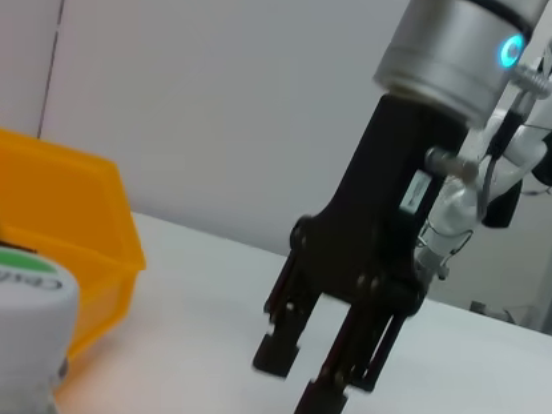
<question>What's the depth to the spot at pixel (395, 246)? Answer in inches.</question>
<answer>Approx. 16in.</answer>
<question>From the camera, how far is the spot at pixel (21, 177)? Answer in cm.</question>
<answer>Approx. 53cm.</answer>
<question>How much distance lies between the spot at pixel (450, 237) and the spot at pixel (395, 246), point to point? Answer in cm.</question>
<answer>Approx. 171cm.</answer>
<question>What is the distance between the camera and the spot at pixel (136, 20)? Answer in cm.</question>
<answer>Approx. 84cm.</answer>
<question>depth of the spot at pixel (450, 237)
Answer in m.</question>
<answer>Approx. 2.07m.</answer>
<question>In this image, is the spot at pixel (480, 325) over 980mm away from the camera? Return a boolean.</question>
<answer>False</answer>
